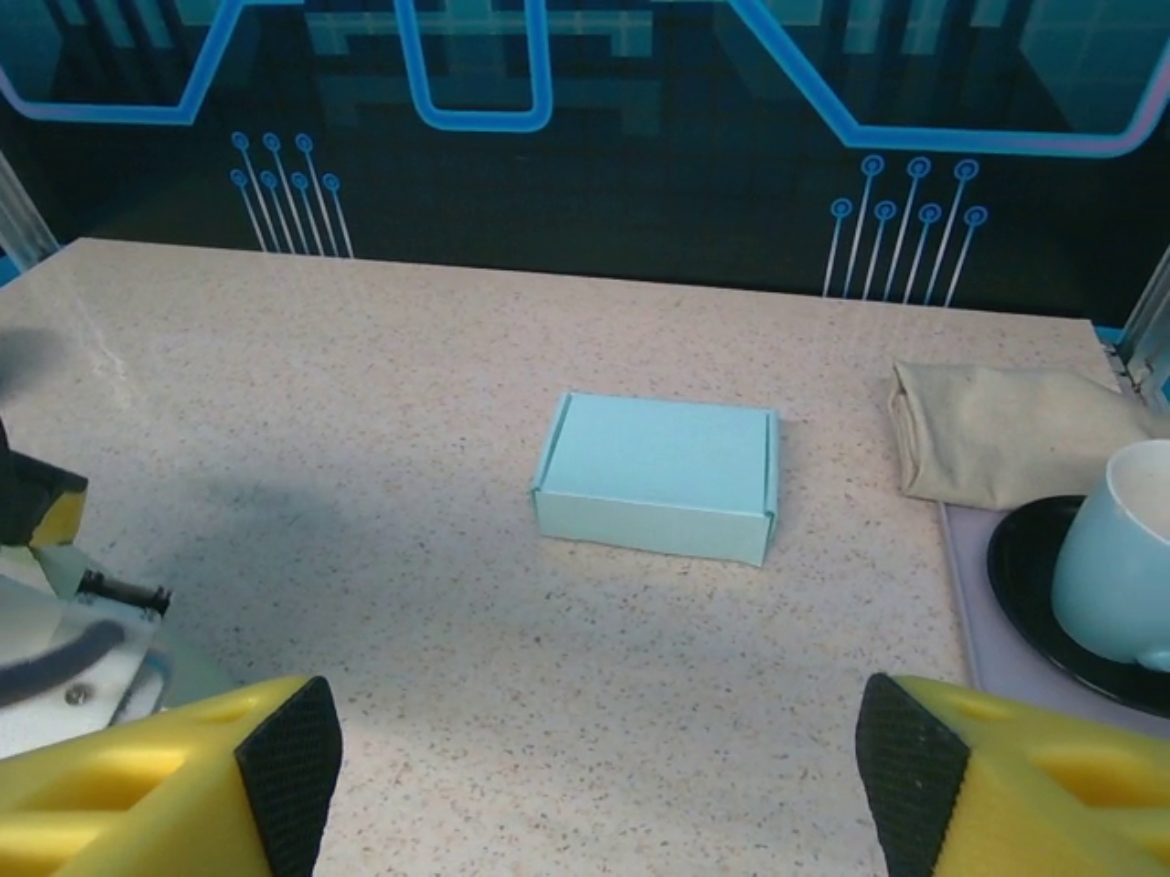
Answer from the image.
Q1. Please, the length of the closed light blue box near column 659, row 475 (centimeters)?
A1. Best guess, 15.5cm.

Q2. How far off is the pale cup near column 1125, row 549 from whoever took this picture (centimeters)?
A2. 33.7cm from the camera.

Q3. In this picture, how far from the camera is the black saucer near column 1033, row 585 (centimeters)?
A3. 41.9cm or so.

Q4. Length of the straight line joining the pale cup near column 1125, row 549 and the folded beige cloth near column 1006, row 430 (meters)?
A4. I get 0.158m.

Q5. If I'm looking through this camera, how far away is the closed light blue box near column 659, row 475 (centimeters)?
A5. The depth is 46.2cm.

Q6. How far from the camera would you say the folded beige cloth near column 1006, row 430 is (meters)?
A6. I'd say 0.481m.

